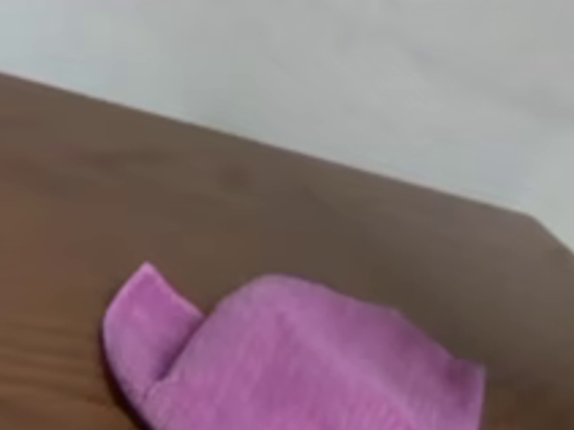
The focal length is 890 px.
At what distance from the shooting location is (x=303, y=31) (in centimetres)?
85.0

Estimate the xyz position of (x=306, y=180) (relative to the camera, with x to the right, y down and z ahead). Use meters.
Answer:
(0.013, -0.032, 0.839)

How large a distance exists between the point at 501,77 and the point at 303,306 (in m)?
0.58

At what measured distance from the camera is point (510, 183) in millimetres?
1177

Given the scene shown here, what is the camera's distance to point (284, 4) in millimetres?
819

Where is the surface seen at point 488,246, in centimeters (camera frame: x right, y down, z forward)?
(19.7, 3.1, 97.1)

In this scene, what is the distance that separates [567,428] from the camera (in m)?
0.70

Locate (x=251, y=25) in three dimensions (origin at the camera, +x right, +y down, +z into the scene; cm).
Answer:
(-3.5, -17.2, 81.2)

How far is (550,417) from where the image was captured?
0.69 metres

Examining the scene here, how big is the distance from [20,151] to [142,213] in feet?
0.31

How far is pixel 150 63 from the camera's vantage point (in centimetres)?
77.1

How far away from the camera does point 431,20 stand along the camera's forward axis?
0.94 meters

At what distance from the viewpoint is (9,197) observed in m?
0.52

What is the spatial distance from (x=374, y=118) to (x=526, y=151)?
0.27 m

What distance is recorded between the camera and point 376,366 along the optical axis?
58.1cm

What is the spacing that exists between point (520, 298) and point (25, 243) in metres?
0.55

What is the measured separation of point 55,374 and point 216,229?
0.25 m
